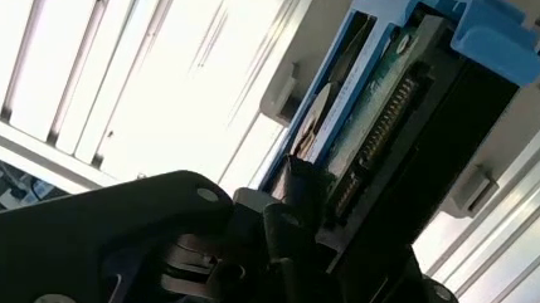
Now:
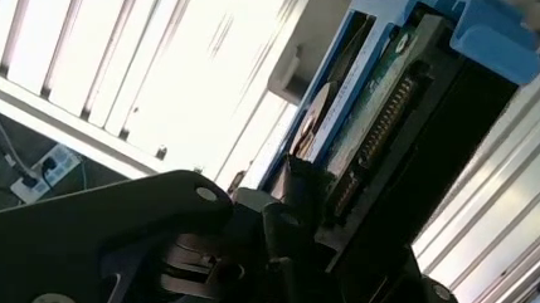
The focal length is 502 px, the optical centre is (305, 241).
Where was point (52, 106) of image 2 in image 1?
[13, 130]
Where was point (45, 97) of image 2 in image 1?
[6, 120]
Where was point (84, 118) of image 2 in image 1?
[51, 144]
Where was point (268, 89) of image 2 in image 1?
[262, 112]
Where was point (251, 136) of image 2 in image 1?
[242, 163]
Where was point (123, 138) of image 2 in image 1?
[97, 166]
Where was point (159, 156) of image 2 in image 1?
hidden
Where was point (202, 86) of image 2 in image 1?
[185, 106]
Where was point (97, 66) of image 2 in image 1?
[64, 83]
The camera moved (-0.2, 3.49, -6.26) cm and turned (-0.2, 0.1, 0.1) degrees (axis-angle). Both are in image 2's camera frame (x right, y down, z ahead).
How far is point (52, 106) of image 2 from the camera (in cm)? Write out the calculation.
In image 1: (13, 130)
Lens distortion: small
Without the rotation = (13, 130) rotated by (0.2, -0.1, -0.1) degrees = (11, 129)
Parallax in x = 11 - 52 = -41 px
Pixels from centre = 11 - 305 = -294 px
Depth = (focal length × move right - pixels from centre × move ahead) / parallax = (502 × (-0.2) - (-294) × (-6.26)) / (-41) = (-100.4 - 1840.44) / (-41) = -1940.84 / (-41) = 47.3 cm
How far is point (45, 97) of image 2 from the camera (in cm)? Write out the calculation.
In image 1: (6, 120)
Lens distortion: small
Without the rotation = (6, 120) rotated by (0.2, -0.1, -0.1) degrees = (4, 119)
Parallax in x = 4 - 45 = -41 px
Pixels from centre = 4 - 305 = -301 px
Depth = (focal length × move right - pixels from centre × move ahead) / parallax = (502 × (-0.2) - (-301) × (-6.26)) / (-41) = (-100.4 - 1884.26) / (-41) = -1984.66 / (-41) = 48.4 cm
